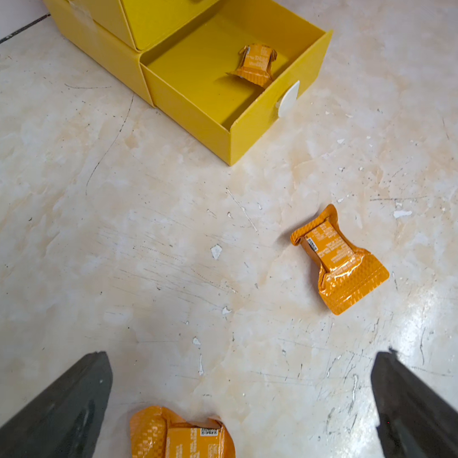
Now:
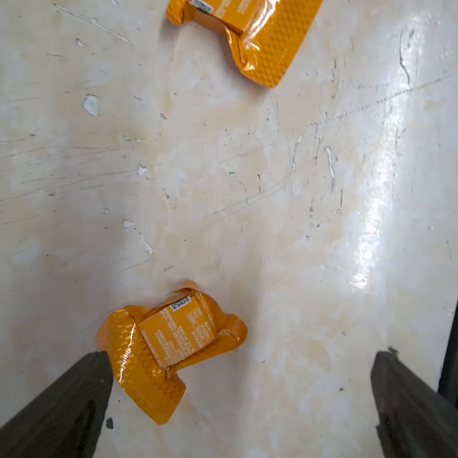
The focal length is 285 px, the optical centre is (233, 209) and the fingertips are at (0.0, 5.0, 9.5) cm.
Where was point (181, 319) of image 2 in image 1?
[203, 446]
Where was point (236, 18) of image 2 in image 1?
[328, 262]
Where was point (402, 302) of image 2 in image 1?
out of view
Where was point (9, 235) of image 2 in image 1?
[113, 296]
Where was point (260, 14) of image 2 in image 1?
[343, 268]
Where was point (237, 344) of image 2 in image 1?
out of view
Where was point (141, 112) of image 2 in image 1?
[244, 274]
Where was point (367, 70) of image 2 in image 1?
[397, 338]
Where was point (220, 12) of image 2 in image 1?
[321, 254]
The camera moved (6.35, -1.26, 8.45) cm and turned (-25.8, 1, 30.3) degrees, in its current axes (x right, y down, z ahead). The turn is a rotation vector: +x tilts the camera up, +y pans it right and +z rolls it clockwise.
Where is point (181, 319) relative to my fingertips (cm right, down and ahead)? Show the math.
In image 1: (203, 446)
Lens distortion: small, but non-square pixels can throw off triangulation
Estimated depth ≈ 17.3 cm
Right of the camera ≈ -3.2 cm
Down from the camera ≈ 6.3 cm
From the fingertips = (right, down, depth) - fingertips = (-3.2, 6.3, 17.3) - (0.0, 5.0, 9.5) = (-3.2, 1.3, 7.8) cm
If I closed now, would that point be between the fingertips? no
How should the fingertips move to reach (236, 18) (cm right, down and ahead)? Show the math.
In image 1: (328, 262)
Lens distortion: small
Corrected for the turn = (328, 262) rotated by (25.8, -1, -30.3) degrees = (308, 79)
Shift in x = 308 - 236 = 72 px
Pixels from centre = 308 - 233 = 75 px
Depth = (focal length * move right - pixels from centre * move ahead) / shift = (285 * 6.35 - 75 * 8.45) / 72 = (1809.75 - 633.75) / 72 = 1176 / 72 = 16.3 cm
Right of the camera ≈ 0.1 cm
Down from the camera ≈ -10.2 cm
From the fingertips = (right, down, depth) - fingertips = (0.1, -10.2, 16.3) - (0.0, 5.0, 9.5) = (0.1, -15.2, 6.8) cm
If I closed now, would that point be between the fingertips? no
